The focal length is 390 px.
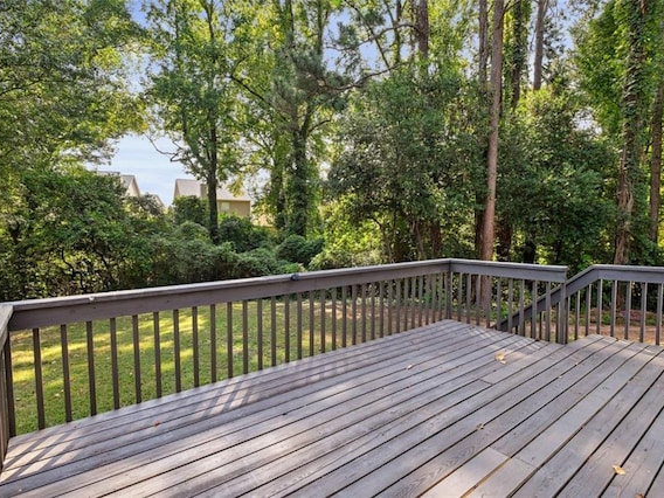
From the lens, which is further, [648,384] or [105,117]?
[105,117]

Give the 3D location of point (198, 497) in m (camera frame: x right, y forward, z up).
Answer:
(-0.56, 1.66, -1.04)

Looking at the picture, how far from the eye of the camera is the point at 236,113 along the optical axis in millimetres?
16818

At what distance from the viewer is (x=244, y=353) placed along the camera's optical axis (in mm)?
2985

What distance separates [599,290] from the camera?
4.09 metres

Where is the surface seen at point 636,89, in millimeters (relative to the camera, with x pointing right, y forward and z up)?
(5997, 7509, 3141)

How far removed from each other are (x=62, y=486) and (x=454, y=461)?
69.6 inches

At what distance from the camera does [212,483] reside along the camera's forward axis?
1.75 meters

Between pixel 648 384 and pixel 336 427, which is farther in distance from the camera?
pixel 648 384

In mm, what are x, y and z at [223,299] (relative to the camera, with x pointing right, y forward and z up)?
(-777, 2852, -367)

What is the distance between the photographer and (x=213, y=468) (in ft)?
6.09

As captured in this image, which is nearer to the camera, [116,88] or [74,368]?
[74,368]

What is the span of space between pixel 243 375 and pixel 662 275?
3863 mm

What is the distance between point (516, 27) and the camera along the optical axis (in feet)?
33.6

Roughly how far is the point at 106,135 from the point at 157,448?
12.2 m

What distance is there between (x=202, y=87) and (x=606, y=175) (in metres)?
12.8

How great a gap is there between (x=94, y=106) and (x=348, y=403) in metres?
9.50

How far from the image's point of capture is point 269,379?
2.92 metres

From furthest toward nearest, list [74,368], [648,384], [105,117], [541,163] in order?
[105,117] → [541,163] → [74,368] → [648,384]

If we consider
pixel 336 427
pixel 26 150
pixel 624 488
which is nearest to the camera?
pixel 624 488

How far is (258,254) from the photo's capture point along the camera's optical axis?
11445 mm

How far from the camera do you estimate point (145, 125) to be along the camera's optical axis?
14.6 metres

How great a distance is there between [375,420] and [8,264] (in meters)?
9.67
